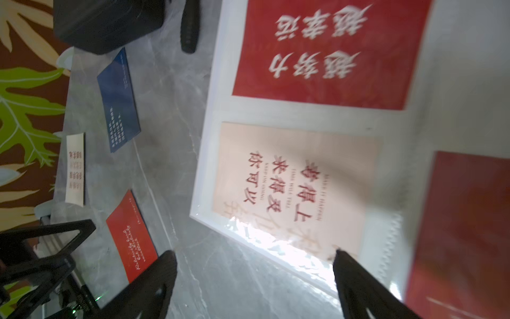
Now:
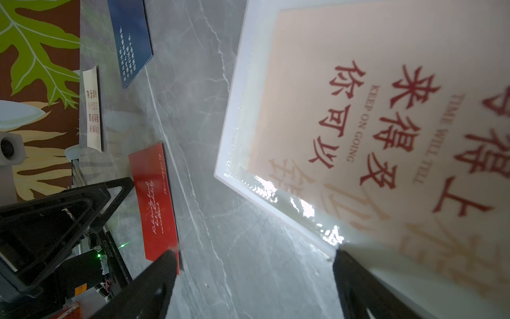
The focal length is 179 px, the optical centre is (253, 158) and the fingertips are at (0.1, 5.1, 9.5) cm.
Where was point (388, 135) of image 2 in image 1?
[274, 186]
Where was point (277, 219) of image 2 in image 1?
[232, 239]
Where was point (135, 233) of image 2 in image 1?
[117, 277]
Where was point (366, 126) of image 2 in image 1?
[266, 181]
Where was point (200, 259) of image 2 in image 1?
[180, 284]
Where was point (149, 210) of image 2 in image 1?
[131, 251]
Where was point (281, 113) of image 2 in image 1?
[228, 174]
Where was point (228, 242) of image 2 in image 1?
[201, 264]
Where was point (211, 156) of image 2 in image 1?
[187, 203]
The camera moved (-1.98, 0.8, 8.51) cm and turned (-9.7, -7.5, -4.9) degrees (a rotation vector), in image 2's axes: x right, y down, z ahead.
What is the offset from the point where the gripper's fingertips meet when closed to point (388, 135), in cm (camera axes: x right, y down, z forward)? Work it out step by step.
Same point in image 1: (274, 186)
Lens distortion: small
Without the rotation = (274, 186) rotated by (9.7, 7.5, 4.9) degrees = (297, 158)
Disparity in x = 297 - 388 = -91 px
Pixels from centre = 297 - 253 = 44 px
Depth = (focal length * move right - pixels from centre * move ahead) / disparity = (179 * (-1.98) - 44 * 8.51) / (-91) = (-354.42 - 374.44) / (-91) = -728.86 / (-91) = 8.0 cm
Right of the camera = (x - centre x) * depth / focal length = (388 - 253) * 8.0 / 179 = 6.0 cm
Down from the camera = (y - centre y) * depth / focal length = (135 - 158) * 8.0 / 179 = -1.0 cm
Offset = (right, down, depth) - fingertips = (6.0, -1.0, 8.0) - (0.1, 5.1, 9.5) = (5.9, -6.1, -1.5) cm
Between the fingers? no
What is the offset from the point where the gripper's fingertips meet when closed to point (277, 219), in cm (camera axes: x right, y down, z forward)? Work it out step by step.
Same point in image 1: (232, 239)
Lens distortion: small
Without the rotation = (232, 239) rotated by (9.7, 7.5, 4.9) degrees = (251, 203)
Disparity in x = 251 - 277 = -26 px
Pixels from centre = 251 - 253 = -2 px
Depth = (focal length * move right - pixels from centre * move ahead) / disparity = (179 * (-1.98) - (-2) * 8.51) / (-26) = (-354.42 - (-17.02)) / (-26) = -337.4 / (-26) = 13.0 cm
Right of the camera ≈ 1.7 cm
Down from the camera ≈ 4.1 cm
Offset = (right, down, depth) - fingertips = (1.7, 4.1, 13.0) - (0.1, 5.1, 9.5) = (1.6, -1.0, 3.5) cm
Between the fingers? no
